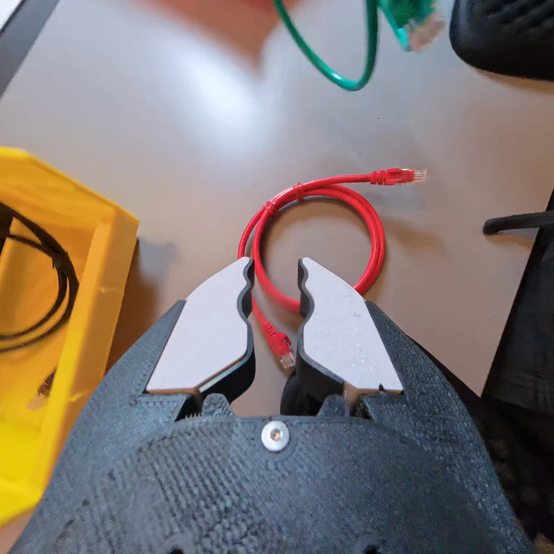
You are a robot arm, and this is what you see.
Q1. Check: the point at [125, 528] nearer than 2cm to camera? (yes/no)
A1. No

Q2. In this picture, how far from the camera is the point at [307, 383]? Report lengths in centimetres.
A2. Approximately 7.5cm

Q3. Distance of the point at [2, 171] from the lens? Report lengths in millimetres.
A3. Approximately 144mm

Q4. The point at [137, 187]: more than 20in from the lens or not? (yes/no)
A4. No

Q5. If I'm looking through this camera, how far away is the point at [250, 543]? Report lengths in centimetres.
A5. Approximately 3.7cm

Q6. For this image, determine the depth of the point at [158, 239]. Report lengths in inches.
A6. Approximately 8.8in

